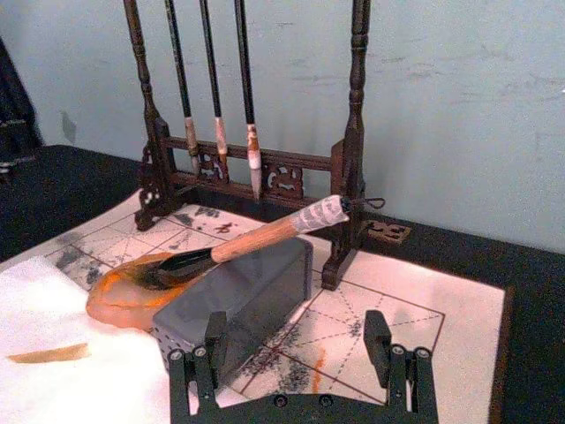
Checking: how far is the spot at x=330, y=18 from my camera right now? Reply in plain English.
37.4 cm or so.

Locate a brush and estimate the distance from the camera (centimetres). (Use "None" if it's out of view.)
x=264, y=234, 20.9 cm

